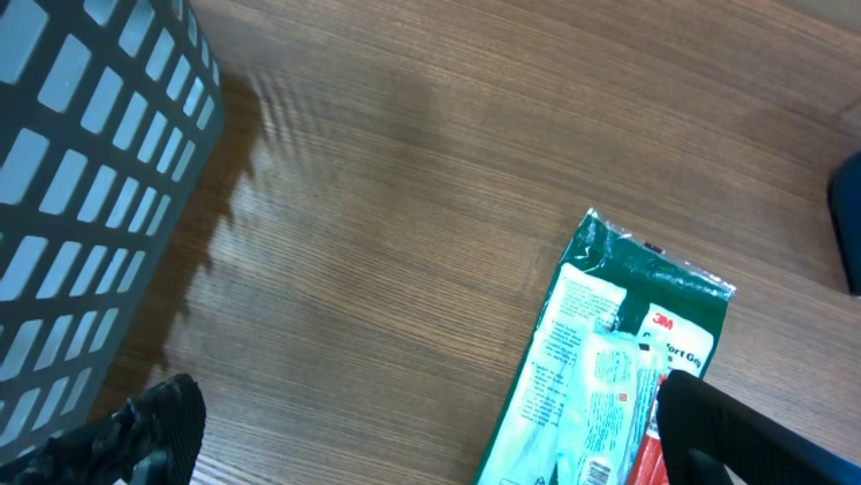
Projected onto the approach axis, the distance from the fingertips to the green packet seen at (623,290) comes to 20.5 centimeters.
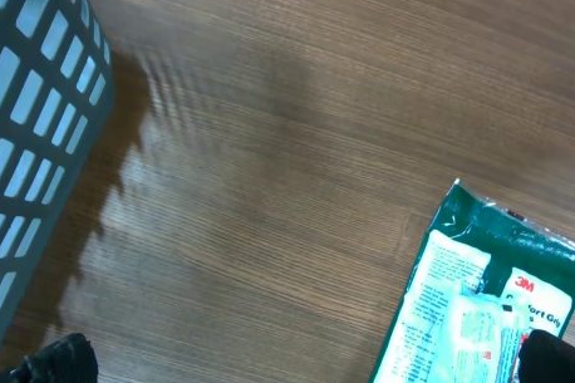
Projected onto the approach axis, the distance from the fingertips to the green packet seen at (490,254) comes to 20.6 centimeters.
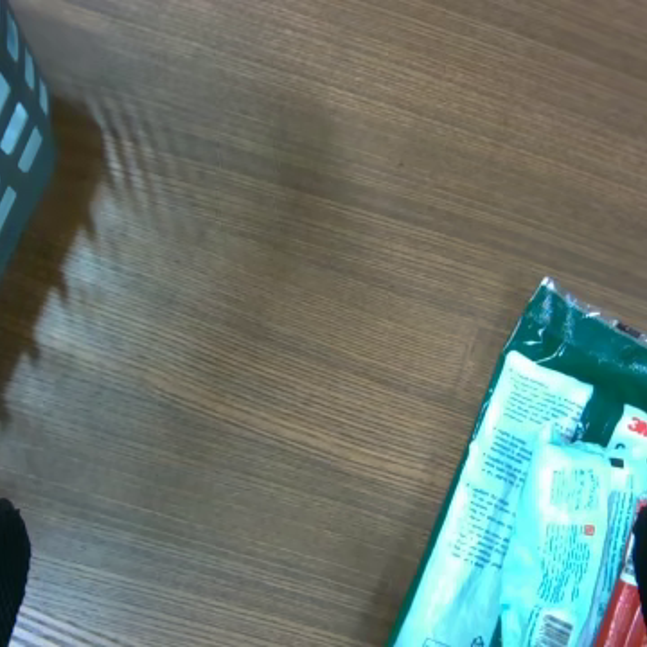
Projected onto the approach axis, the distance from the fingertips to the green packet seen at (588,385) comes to 20.6 centimeters.
